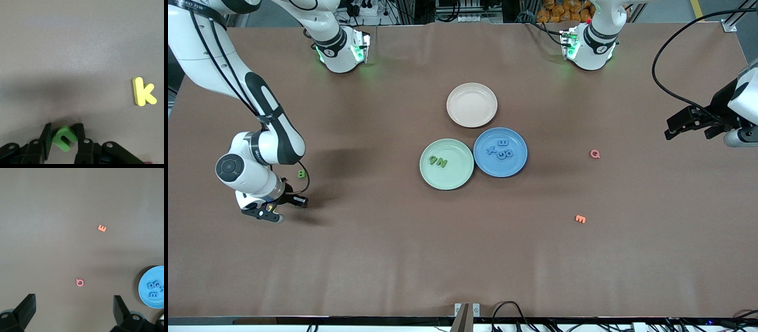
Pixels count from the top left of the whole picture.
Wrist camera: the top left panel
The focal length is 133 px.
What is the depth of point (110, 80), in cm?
15.4
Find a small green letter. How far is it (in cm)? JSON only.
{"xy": [60, 140], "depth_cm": 14.9}
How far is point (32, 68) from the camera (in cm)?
15.1
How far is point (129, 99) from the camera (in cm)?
15.6
